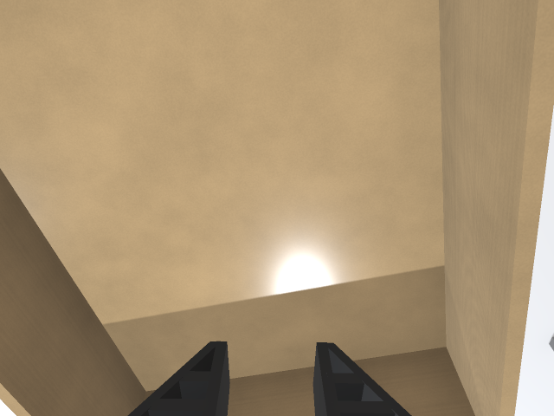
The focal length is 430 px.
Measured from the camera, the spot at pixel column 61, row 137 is 22.3 centimetres away.
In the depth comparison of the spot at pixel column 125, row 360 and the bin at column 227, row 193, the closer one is the bin at column 227, row 193.
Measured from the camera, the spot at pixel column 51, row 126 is 22.0 centimetres away.
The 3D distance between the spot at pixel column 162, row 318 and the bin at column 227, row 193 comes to 11.4 centimetres.
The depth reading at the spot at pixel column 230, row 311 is 29.5 centimetres.
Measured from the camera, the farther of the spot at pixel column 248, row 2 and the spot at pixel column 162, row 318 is the spot at pixel column 162, row 318.
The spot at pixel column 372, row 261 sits 27.2 centimetres from the camera.
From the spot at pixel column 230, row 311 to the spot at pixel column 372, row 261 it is 10.2 centimetres.
